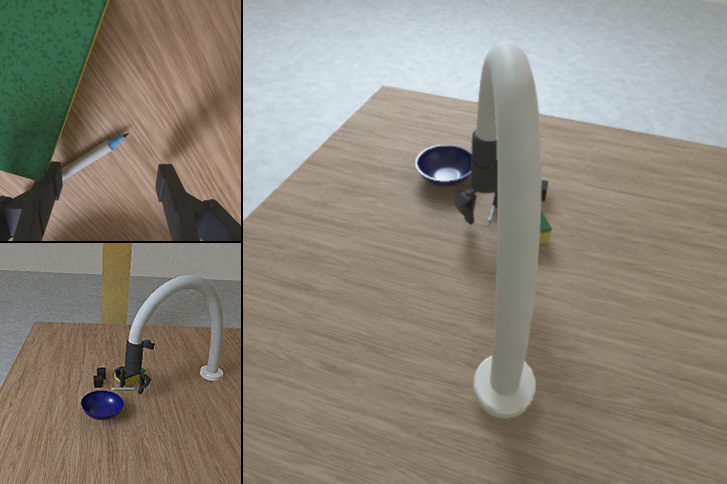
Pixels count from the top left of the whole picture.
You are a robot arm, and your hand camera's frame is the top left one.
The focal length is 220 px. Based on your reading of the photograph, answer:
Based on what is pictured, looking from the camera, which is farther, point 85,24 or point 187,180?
point 187,180

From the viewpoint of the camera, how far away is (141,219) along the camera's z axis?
0.191 metres

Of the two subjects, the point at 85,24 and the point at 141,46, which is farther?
the point at 141,46

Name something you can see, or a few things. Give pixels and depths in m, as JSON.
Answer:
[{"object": "sponge", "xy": [20, 77], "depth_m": 0.093}, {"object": "pen", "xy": [91, 156], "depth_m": 0.151}]

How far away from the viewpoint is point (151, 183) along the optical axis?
0.173 m

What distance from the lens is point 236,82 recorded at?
139 mm

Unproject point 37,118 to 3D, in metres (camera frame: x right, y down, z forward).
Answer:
(-0.038, -0.001, 0.101)

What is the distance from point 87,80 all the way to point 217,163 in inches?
4.47

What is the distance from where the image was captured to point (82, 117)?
14.6 cm

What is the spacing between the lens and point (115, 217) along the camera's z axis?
0.619 ft

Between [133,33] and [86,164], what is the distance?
90mm

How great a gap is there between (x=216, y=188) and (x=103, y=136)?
0.102 meters

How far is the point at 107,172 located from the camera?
16.6 cm

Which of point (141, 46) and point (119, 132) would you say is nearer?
point (141, 46)

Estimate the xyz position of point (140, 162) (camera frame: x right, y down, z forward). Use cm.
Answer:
(1.5, 3.1, 16.4)

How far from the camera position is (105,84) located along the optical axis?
136 millimetres

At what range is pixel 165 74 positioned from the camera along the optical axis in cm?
13.5

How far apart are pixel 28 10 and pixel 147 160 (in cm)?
12.1
